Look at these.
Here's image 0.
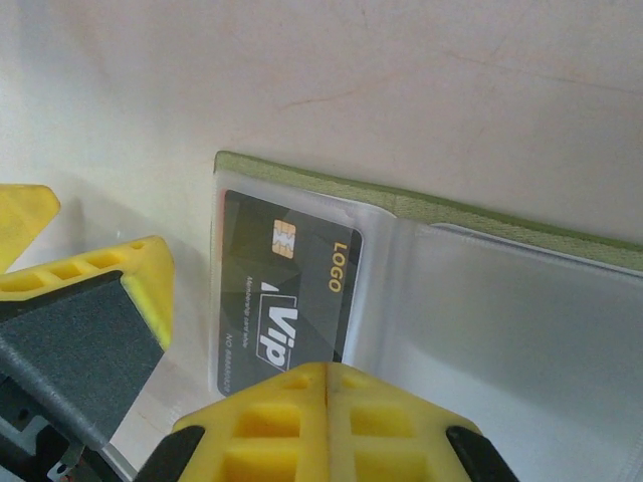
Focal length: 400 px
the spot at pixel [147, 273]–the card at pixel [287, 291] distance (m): 0.047
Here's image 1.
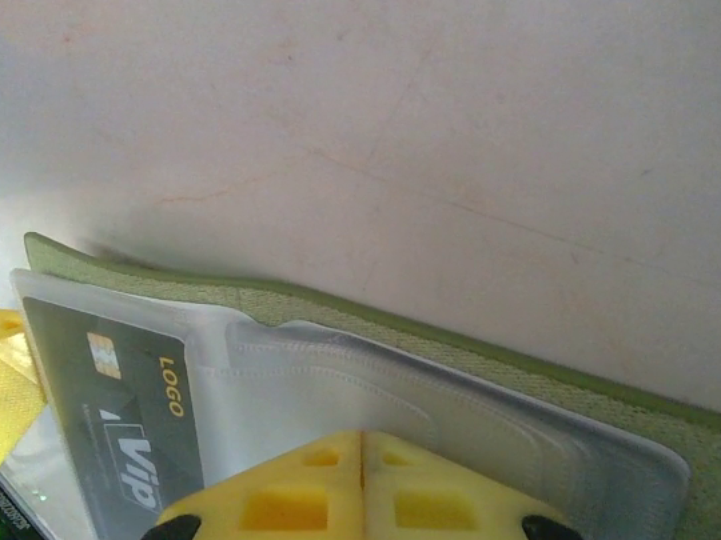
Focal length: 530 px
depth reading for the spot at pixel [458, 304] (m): 0.080
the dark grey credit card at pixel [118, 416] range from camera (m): 0.126
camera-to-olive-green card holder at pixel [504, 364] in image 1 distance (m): 0.078
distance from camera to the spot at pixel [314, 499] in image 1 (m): 0.072
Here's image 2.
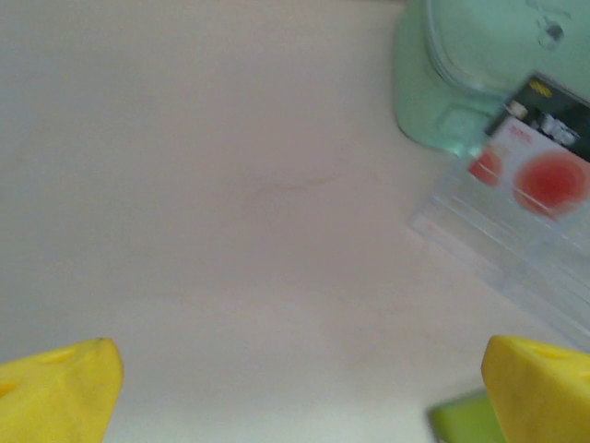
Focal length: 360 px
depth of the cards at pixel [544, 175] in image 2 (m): 0.290
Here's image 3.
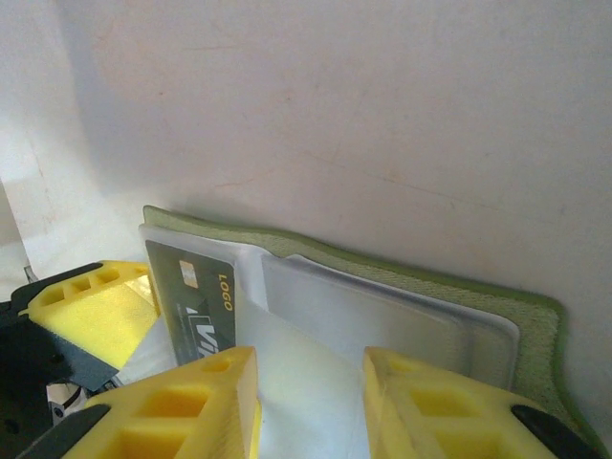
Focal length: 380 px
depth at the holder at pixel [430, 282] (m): 0.091
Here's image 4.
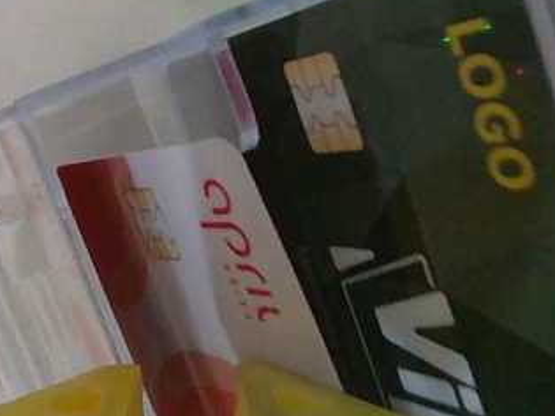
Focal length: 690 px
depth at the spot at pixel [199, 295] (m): 0.096
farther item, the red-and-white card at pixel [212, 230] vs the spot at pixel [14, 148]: spot at pixel [14, 148]
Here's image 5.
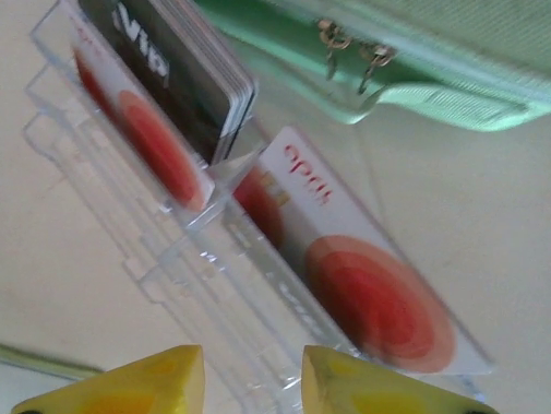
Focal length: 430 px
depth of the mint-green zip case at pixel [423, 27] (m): 0.139
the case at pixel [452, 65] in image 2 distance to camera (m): 0.315
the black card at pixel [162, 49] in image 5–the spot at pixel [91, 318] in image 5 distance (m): 0.177
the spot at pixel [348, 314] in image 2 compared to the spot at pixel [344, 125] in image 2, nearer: spot at pixel [348, 314] in image 2
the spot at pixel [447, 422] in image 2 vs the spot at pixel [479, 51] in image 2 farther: spot at pixel [479, 51] in image 2
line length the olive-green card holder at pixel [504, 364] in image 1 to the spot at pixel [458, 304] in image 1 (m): 0.011
